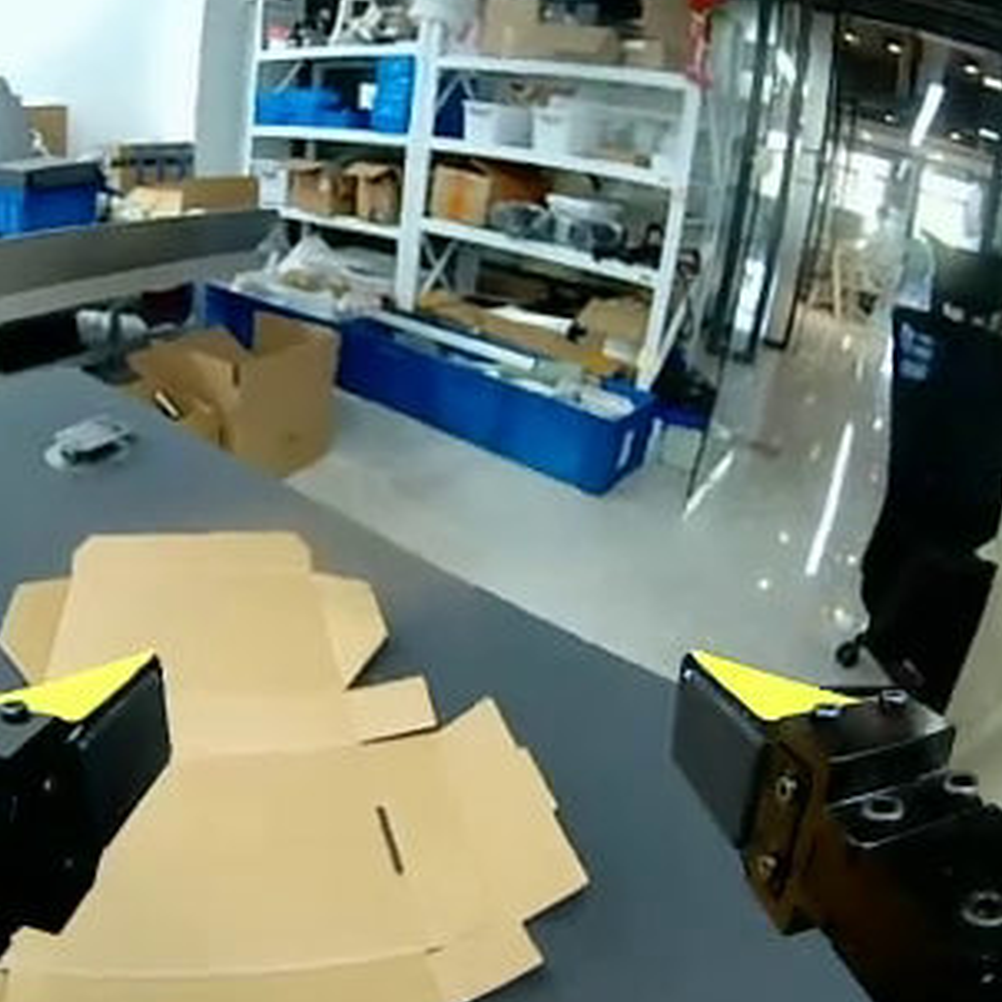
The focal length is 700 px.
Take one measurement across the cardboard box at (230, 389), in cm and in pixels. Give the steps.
Actual span: about 57.6 cm
Opposite edges: (152, 383), (330, 398)
Span in pixels = sqrt((330 - 152)^2 + (398 - 383)^2) = 179 px
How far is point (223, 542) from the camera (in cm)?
54.5
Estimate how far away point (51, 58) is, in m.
2.762
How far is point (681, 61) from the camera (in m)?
2.022
